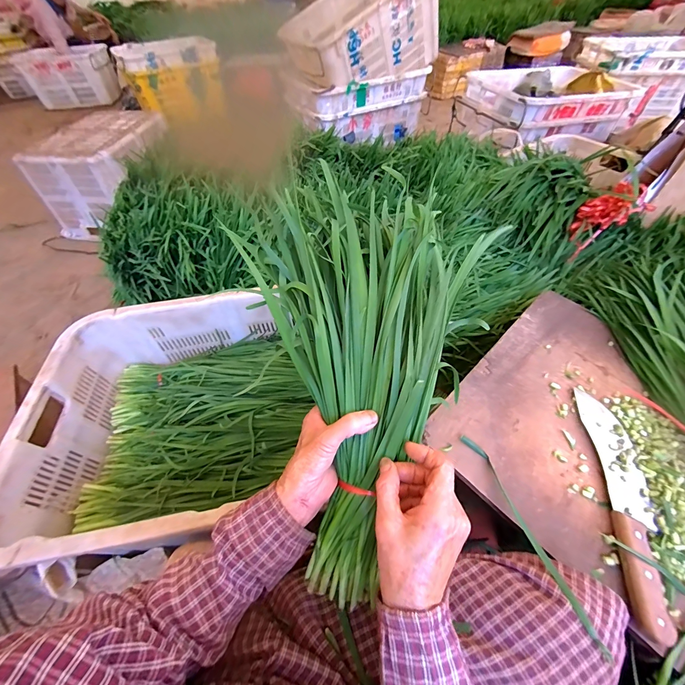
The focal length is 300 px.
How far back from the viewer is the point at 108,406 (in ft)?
2.29

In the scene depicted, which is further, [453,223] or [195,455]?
[453,223]

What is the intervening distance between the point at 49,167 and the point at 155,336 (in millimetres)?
1098

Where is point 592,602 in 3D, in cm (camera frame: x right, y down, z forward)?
(24.7, 25.7, 29.9)

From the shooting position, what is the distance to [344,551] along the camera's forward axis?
1.042 feet

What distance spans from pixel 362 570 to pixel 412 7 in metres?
1.90

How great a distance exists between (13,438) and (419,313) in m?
0.67

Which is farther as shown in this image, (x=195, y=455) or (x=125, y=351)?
(x=125, y=351)

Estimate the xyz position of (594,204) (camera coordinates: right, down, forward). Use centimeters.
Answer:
(52.3, -28.7, 62.8)

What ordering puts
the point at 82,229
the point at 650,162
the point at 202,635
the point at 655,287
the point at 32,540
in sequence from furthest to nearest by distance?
1. the point at 82,229
2. the point at 650,162
3. the point at 655,287
4. the point at 32,540
5. the point at 202,635

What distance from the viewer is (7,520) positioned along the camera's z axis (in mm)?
454

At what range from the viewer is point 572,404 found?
0.48m

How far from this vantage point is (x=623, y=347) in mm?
529

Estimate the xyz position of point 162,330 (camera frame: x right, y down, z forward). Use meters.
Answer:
(-0.432, -0.029, 0.726)

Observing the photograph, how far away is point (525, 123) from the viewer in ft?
3.96

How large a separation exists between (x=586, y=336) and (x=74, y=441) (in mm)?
997

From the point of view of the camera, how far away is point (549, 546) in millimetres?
384

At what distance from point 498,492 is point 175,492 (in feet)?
1.75

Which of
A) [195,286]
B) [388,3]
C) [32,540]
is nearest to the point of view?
[32,540]

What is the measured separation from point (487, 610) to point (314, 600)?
197 mm

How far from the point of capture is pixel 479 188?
780 mm

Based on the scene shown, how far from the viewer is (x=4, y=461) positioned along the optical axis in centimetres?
47.2

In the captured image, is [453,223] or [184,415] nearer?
[184,415]
